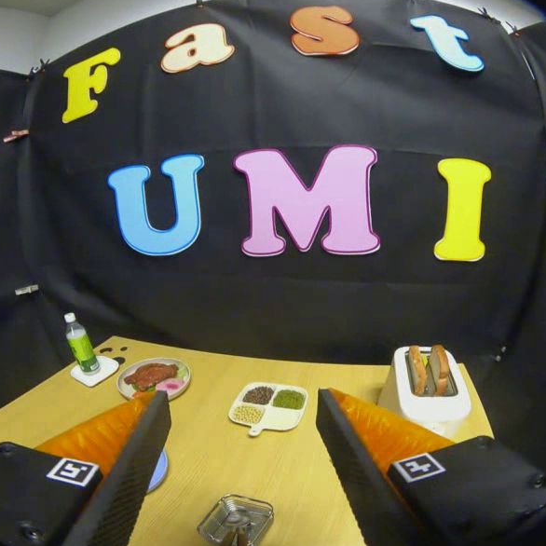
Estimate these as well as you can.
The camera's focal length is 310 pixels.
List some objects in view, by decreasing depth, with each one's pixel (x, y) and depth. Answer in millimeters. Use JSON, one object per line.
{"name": "blue letter U", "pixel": [127, 183], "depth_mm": 830}
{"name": "plate of meat", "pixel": [170, 375], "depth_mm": 754}
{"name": "green bottle", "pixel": [81, 347], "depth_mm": 745}
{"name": "pink letter M", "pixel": [340, 188], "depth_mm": 682}
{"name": "yellow letter I", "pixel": [466, 179], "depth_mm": 582}
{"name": "white divided tray", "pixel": [271, 417], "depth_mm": 570}
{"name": "white toaster", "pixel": [443, 415], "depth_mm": 309}

